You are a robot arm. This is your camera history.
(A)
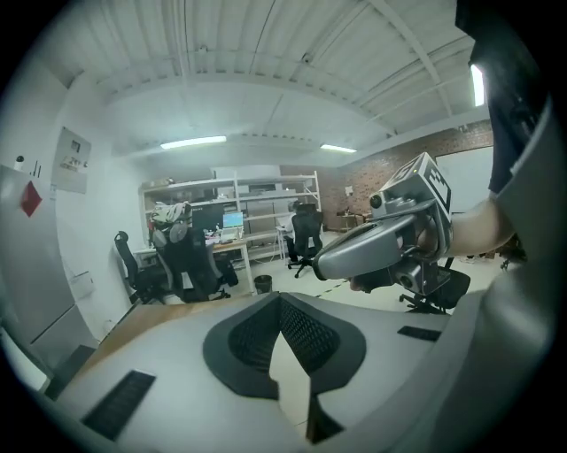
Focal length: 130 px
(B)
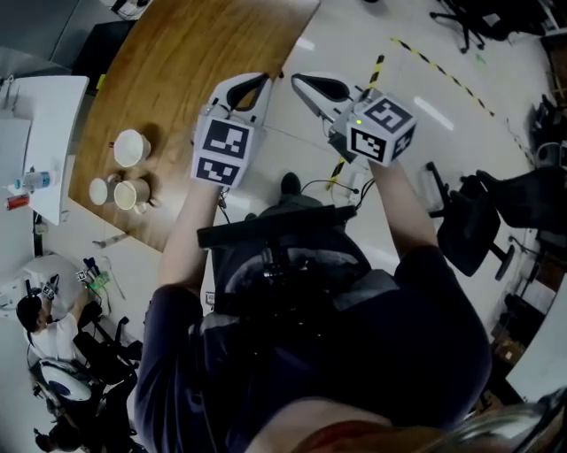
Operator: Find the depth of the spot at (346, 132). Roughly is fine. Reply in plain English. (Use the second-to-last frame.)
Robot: The camera is 2.8 m from the spot at (346, 132).
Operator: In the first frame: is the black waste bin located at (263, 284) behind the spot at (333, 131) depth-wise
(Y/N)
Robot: N
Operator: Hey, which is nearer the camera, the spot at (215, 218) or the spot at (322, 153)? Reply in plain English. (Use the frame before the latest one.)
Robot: The spot at (215, 218) sits closer.
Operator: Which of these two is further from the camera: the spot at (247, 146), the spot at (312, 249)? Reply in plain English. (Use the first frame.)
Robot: Probably the spot at (247, 146).
